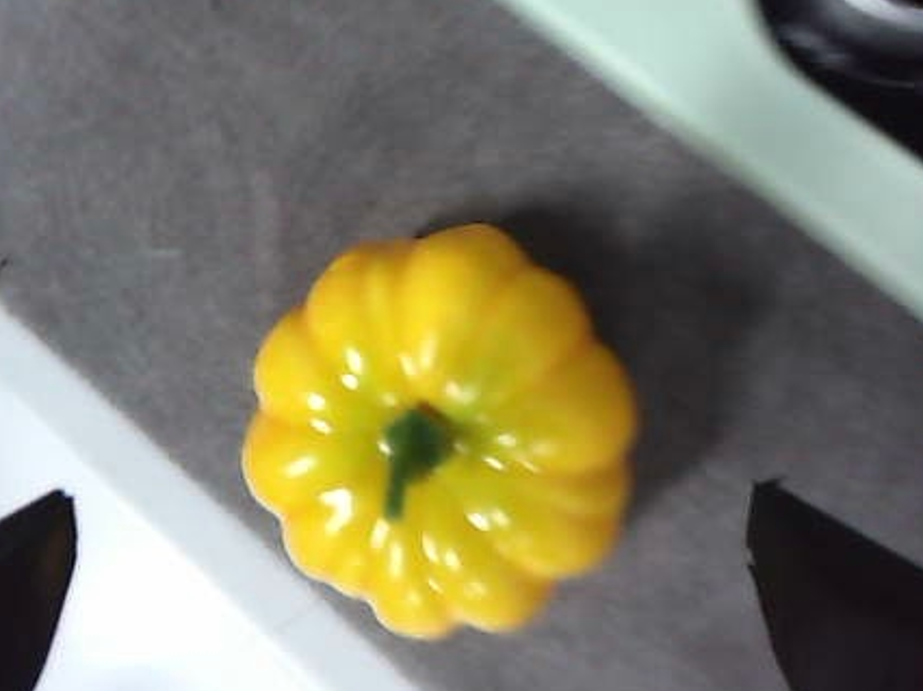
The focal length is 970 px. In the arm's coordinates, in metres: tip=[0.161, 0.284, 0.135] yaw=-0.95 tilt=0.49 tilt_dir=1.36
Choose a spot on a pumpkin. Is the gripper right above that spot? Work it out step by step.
Pumpkin: at (438, 427)
Where the gripper would land: (528, 439)
Gap right in the picture ≈ -0.017 m
Gap up in the picture ≈ 0.001 m
Picture right, in the arm's axes = (cos(yaw), sin(yaw)) = (cos(-0.95), sin(-0.95)) = (0.582, -0.813)
Picture up, in the arm's axes = (-sin(yaw), cos(yaw)) = (0.813, 0.582)
Move = gap right × picture right + gap up × picture up = -0.017 × (0.582, -0.813) + 0.001 × (0.813, 0.582) = (-0.009, 0.014) m
New position = tip + move = (0.161, 0.284) + (-0.009, 0.014) = (0.152, 0.298) m
Length of the move = √((-0.009)² + 0.014²) = 0.017 m
Lined up (within 0.02 m)? 0.017 < 0.02, so yes
